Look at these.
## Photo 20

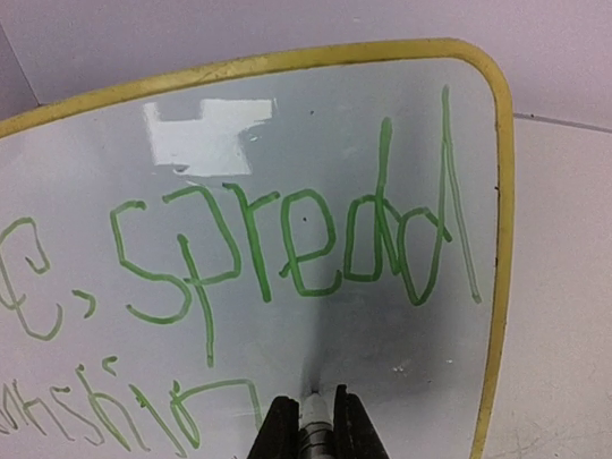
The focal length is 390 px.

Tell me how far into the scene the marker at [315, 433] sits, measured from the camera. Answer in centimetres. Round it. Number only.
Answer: 8
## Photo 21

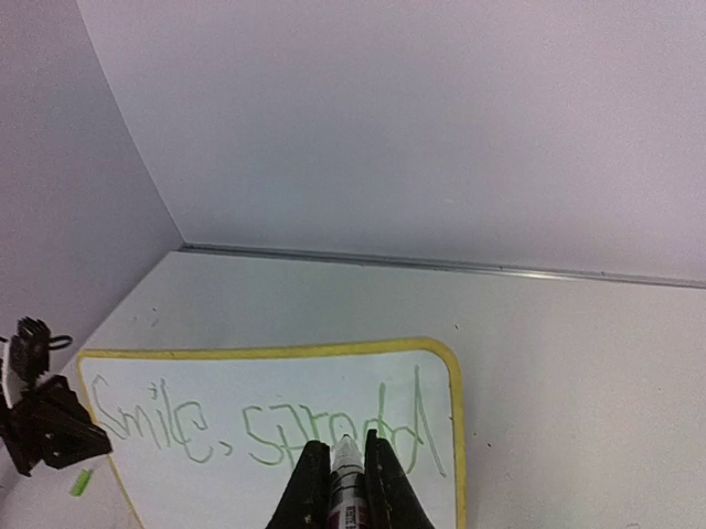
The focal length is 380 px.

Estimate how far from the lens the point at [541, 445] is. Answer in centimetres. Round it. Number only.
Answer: 30
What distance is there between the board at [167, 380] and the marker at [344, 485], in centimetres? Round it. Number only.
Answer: 20
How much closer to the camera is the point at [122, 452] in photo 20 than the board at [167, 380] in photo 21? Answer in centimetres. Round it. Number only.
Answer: 8
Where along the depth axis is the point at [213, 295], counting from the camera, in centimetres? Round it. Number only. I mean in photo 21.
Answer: 63
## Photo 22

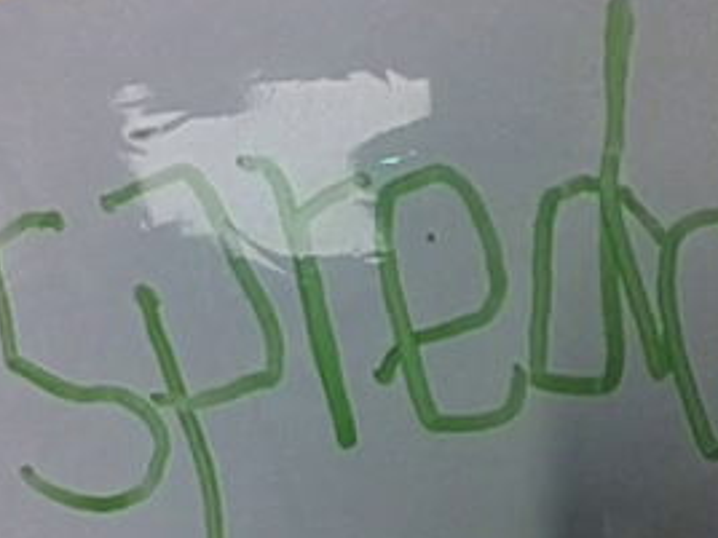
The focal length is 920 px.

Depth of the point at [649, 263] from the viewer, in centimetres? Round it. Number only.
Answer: 11
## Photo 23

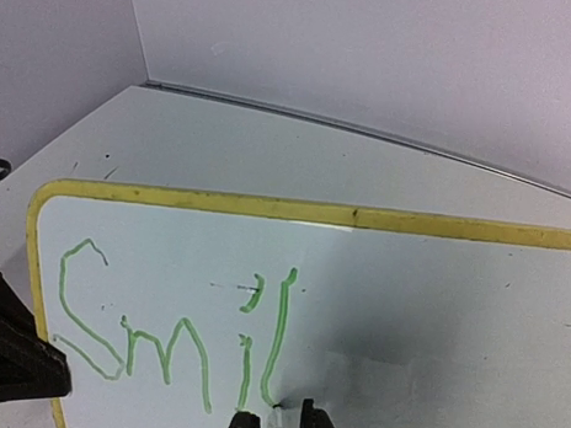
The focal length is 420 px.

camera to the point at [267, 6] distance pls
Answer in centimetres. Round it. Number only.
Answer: 50
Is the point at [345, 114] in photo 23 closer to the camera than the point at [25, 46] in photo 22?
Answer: no
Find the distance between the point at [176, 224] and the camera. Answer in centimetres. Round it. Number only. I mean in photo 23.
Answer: 14
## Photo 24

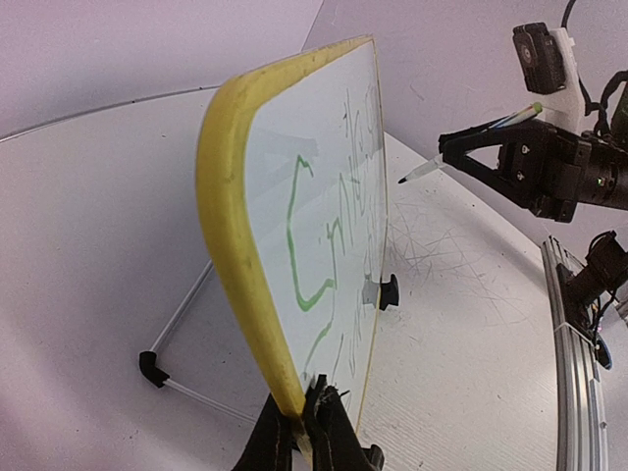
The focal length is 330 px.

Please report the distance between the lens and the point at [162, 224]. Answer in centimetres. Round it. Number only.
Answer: 28
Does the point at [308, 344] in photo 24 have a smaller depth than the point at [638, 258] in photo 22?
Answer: yes
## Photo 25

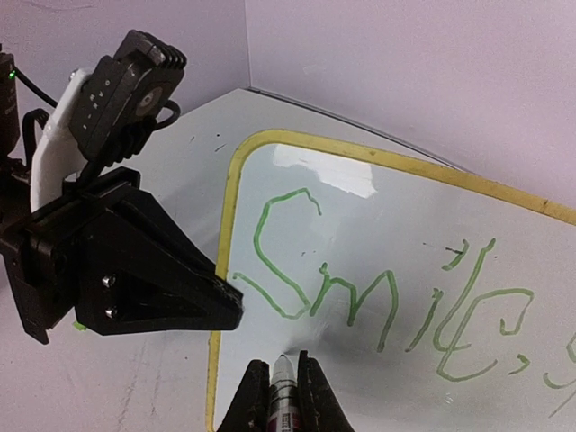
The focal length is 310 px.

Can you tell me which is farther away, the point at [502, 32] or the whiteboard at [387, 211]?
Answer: point at [502, 32]
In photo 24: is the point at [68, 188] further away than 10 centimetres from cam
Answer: yes
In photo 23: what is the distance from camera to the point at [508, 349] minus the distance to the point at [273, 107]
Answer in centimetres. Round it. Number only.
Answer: -47
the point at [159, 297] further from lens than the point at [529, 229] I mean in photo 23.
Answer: yes
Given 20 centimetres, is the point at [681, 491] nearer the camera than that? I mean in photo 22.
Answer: yes
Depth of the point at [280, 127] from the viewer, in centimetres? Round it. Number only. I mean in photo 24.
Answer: 7
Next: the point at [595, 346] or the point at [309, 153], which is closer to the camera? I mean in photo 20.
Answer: point at [309, 153]
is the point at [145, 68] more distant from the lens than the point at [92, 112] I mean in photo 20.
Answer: yes
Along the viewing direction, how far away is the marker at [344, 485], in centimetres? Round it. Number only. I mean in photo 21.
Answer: 7
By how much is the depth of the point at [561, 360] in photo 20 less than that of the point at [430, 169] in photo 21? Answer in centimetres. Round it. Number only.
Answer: 26
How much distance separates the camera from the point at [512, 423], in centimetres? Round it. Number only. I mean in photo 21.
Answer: 33
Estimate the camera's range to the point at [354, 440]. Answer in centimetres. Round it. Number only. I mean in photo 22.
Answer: 12
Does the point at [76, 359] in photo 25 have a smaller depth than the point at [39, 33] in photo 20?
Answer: yes
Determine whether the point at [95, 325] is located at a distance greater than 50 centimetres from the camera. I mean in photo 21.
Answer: yes
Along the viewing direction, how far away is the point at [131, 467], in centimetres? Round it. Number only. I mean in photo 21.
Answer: 26
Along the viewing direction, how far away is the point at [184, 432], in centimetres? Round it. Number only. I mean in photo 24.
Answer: 17
